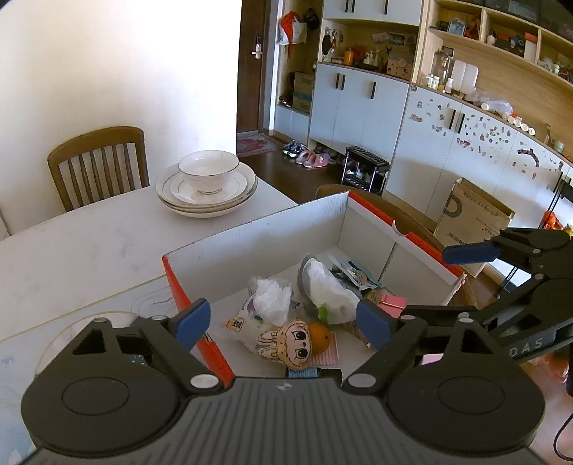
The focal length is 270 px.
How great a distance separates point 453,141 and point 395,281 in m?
1.570

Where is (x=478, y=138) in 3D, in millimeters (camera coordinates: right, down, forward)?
(1207, -617, 1254)

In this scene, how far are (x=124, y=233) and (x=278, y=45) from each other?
2843 mm

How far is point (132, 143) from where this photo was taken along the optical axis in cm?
92.6

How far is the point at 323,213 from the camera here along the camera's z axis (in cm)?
38.0

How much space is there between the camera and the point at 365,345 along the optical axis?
12.00 inches

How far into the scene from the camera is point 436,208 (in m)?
1.691

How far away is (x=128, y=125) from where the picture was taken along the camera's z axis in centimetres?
94.2

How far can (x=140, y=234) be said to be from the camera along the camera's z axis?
1.428 feet

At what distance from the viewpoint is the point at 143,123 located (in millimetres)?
982

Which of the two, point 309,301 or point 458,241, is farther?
point 458,241

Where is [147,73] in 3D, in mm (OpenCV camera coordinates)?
(-568, -686, 852)

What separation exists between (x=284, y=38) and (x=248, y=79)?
0.633 metres

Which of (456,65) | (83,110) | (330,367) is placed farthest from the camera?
(456,65)

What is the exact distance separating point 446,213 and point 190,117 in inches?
61.54

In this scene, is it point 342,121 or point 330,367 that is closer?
point 330,367

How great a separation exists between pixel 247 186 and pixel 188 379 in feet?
1.534

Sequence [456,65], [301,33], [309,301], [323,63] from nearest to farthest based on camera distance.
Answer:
[309,301]
[456,65]
[323,63]
[301,33]

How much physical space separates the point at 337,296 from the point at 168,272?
0.561ft

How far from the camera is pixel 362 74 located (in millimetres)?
1790

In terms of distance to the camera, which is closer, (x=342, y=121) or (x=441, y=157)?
(x=441, y=157)

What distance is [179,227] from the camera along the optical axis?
1.505ft

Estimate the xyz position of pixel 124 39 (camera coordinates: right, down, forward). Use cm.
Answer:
(-63.1, -78.9, 69.8)
